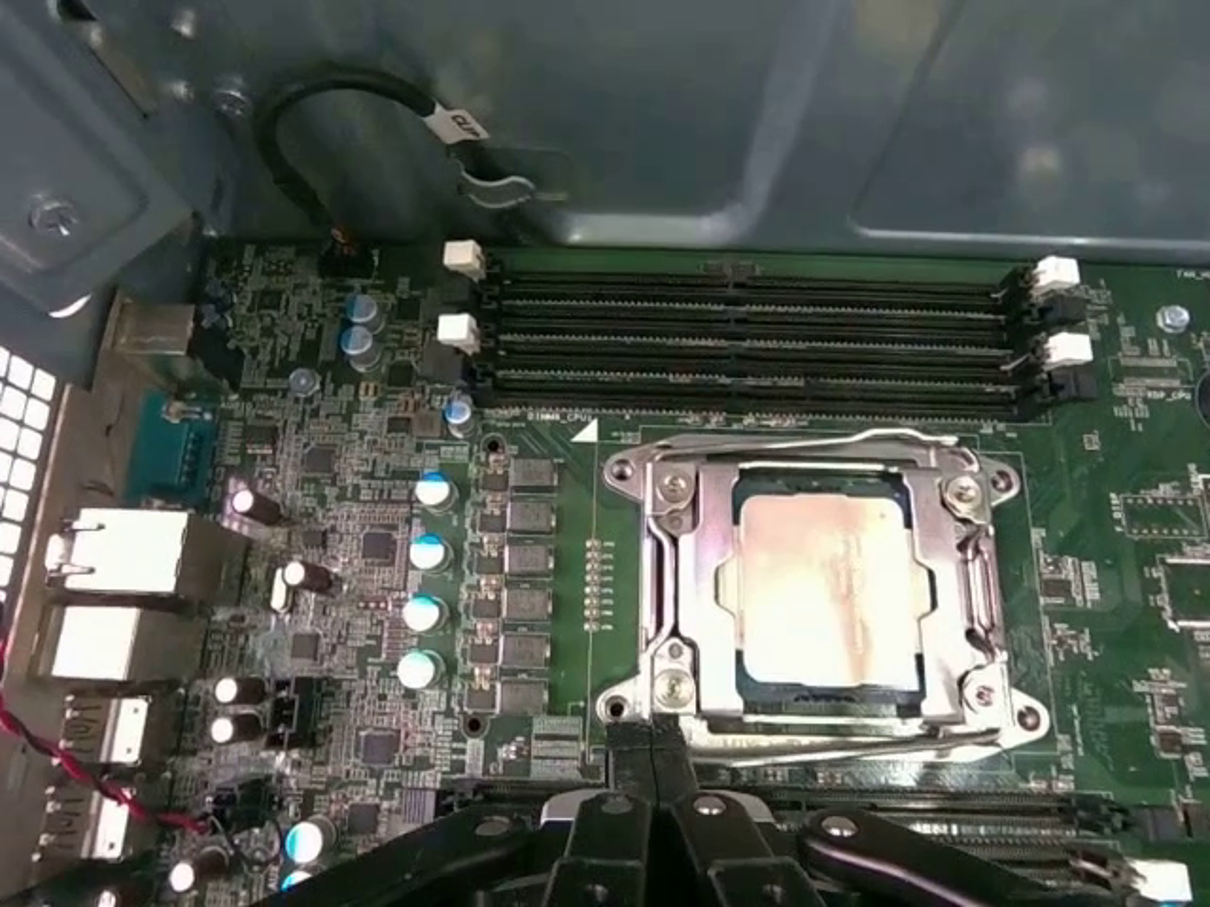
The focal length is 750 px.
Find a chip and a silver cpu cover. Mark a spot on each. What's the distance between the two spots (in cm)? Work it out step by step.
Chip: at (363, 813), depth ≈ 16.3 cm
Silver cpu cover: at (842, 590), depth ≈ 17.0 cm
Difference in the image plane ≈ 11.7 cm
Depth difference = 17.0 - 16.3 = 0.7 cm
Total distance = √(difference in the image plane² + depth difference²) = √(11.7² + 0.7²) = 11.7 cm
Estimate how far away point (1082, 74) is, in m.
0.143
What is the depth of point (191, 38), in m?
0.137
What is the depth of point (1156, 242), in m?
0.196
